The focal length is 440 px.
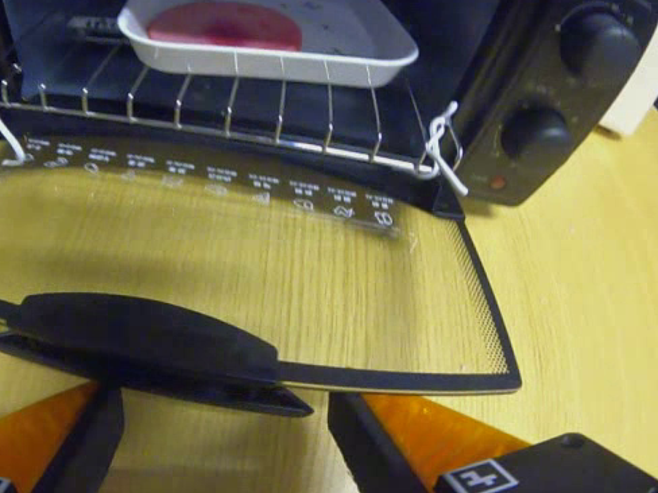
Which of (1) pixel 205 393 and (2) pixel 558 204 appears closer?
(1) pixel 205 393

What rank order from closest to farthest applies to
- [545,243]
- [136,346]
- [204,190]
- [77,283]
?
[136,346], [77,283], [204,190], [545,243]

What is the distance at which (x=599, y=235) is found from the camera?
11.60 inches

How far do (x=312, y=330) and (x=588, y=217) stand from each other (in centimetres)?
24.7

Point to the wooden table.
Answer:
(608, 309)

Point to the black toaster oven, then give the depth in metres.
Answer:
(575, 104), 0.183 metres

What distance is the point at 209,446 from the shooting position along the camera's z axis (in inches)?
6.10

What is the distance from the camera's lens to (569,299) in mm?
250

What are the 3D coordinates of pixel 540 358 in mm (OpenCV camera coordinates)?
(121, 73, 220)

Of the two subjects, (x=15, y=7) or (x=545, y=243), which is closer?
(x=15, y=7)

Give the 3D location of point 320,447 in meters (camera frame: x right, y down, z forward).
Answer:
(0.001, 0.096, 0.167)

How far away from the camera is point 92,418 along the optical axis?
0.354 ft

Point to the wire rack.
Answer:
[188,104]

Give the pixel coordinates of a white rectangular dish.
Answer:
[351, 37]

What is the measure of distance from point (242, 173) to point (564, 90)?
172mm

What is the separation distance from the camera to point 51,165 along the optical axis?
0.646 ft

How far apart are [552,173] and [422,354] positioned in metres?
0.13

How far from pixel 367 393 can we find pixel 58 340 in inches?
4.06

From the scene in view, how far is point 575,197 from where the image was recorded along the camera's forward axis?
313 mm

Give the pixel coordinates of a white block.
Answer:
(649, 78)

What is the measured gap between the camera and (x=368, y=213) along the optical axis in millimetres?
241

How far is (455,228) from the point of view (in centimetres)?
25.3
